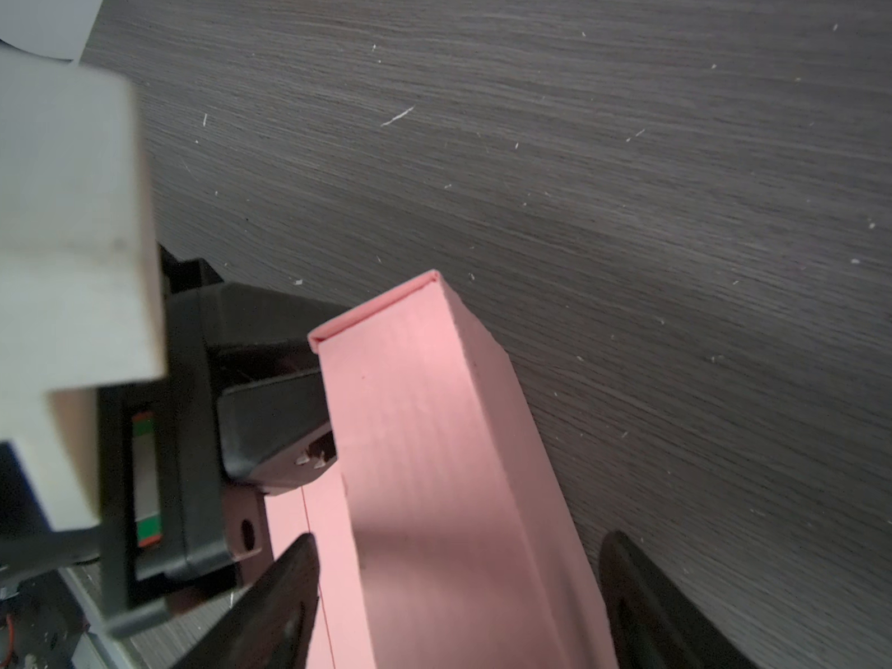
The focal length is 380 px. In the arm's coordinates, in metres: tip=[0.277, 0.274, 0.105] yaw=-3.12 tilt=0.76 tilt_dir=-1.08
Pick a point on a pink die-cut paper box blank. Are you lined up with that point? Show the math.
Pink die-cut paper box blank: pixel (458, 579)
Where the gripper would land if it went straight down: (457, 551)
Offset right in the picture ≈ 0.006 m
Offset up in the picture ≈ 0.000 m
Picture right, in the arm's axes = (cos(yaw), sin(yaw)) = (cos(-3.12), sin(-3.12)) = (-1.000, -0.022)
Picture up, in the arm's axes = (-sin(yaw), cos(yaw)) = (0.022, -1.000)
Move = offset right × picture right + offset up × picture up = 0.006 × (-1.000, -0.022) + 0.000 × (0.022, -1.000) = (-0.006, 0.000) m
Goal = tip + move = (0.277, 0.274) + (-0.006, 0.000) = (0.271, 0.274) m
Distance to move = √((-0.006)² + 0.000²) = 0.006 m
Lined up (within 0.02 m)? 0.006 < 0.02, so yes
